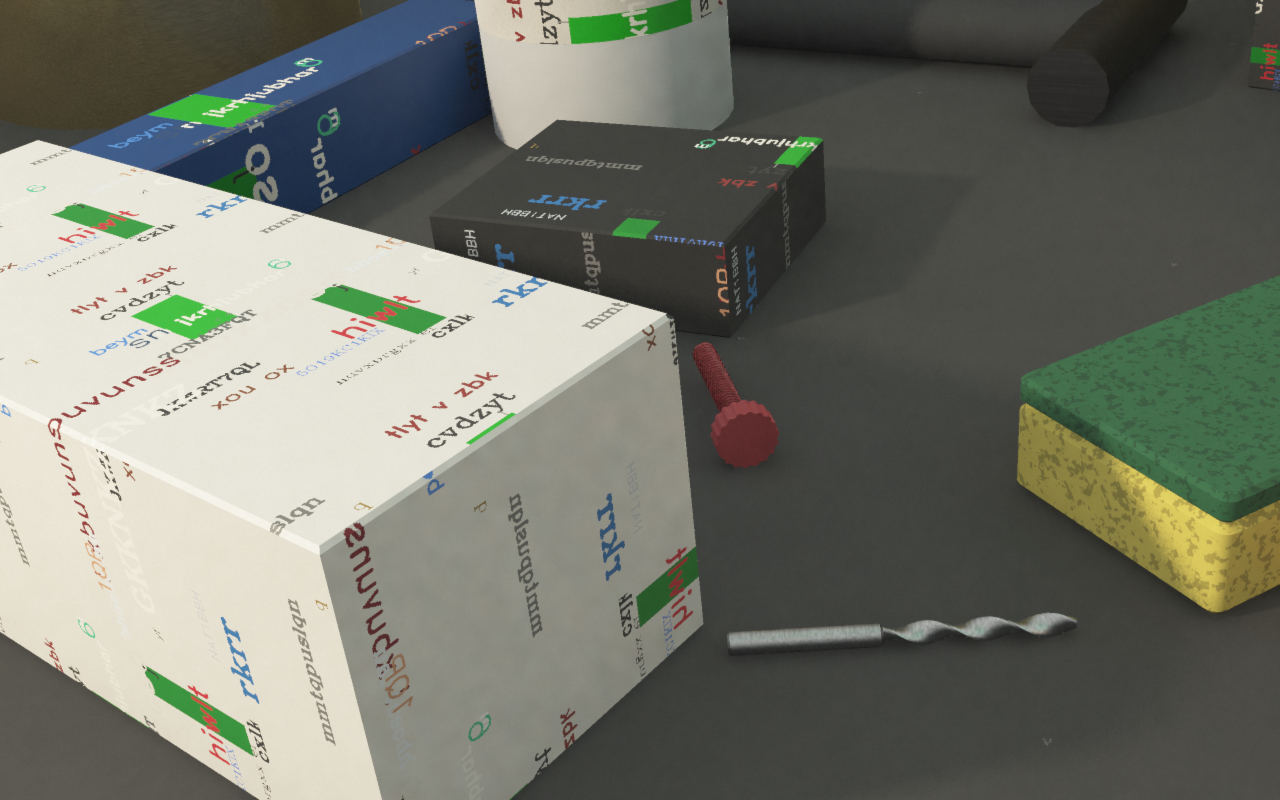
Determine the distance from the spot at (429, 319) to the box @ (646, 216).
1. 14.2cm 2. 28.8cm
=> 1
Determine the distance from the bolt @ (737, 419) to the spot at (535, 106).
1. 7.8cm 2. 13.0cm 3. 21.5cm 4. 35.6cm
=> 3
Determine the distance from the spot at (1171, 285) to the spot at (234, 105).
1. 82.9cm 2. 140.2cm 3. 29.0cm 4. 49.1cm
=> 3
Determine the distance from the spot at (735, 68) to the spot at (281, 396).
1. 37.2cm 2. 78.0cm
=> 1
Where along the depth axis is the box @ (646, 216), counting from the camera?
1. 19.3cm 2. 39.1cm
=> 2
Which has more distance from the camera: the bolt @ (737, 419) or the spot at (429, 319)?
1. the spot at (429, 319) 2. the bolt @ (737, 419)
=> 2
